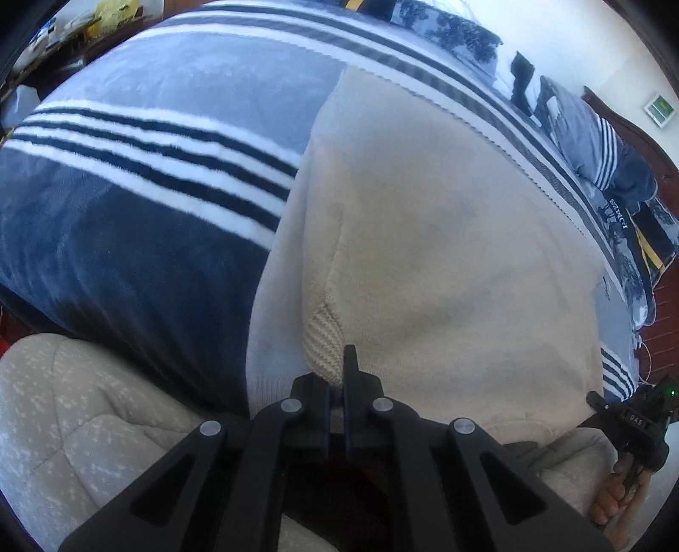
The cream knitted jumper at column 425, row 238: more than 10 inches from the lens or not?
no
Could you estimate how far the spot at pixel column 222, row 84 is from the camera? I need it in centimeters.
About 18.6 centimeters from the camera.
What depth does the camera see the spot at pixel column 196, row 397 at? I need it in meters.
That's 0.117 meters.
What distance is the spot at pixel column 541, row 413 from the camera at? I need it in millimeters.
About 157 millimeters.
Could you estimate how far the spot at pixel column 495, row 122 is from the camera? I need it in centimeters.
37.3 centimeters, roughly.
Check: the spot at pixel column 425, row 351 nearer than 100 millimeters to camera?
no
